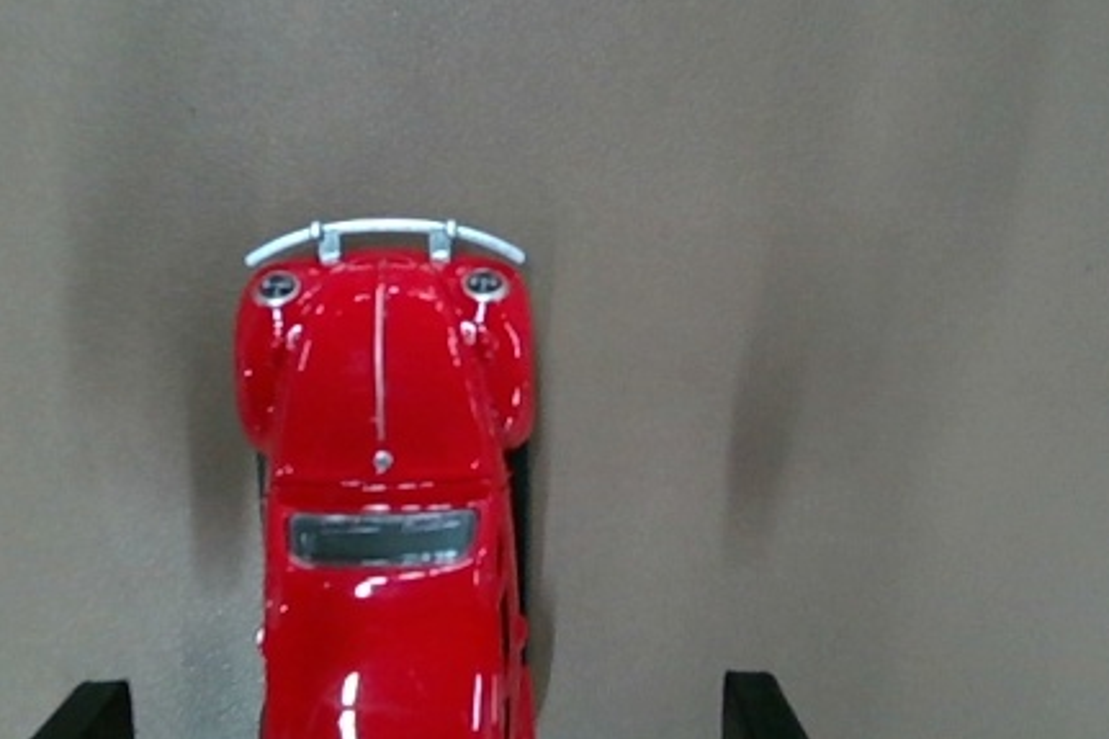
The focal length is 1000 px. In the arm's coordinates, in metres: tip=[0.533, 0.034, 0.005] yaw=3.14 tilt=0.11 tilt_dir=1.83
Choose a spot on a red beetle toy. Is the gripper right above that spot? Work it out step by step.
Red beetle toy: pixel (382, 354)
Spot straight below the gripper: (434, 697)
Error right in the picture ≈ -0.005 m
Error up in the picture ≈ 0.061 m
Picture right, in the arm's axes = (cos(yaw), sin(yaw)) = (cos(3.14), sin(3.14)) = (-1.000, 0.002)
Picture up, in the arm's axes = (-sin(yaw), cos(yaw)) = (-0.002, -1.000)
Move = error right · picture right + error up · picture up = -0.005 · (-1.000, 0.002) + 0.061 · (-0.002, -1.000) = (0.005, -0.061) m
Target = tip + move = (0.533, 0.034) + (0.005, -0.061) = (0.538, -0.027) m
Distance to move = √(0.005² + (-0.061)²) = 0.061 m
Lined up (within 0.02 m)? 0.061 ≥ 0.02, so no
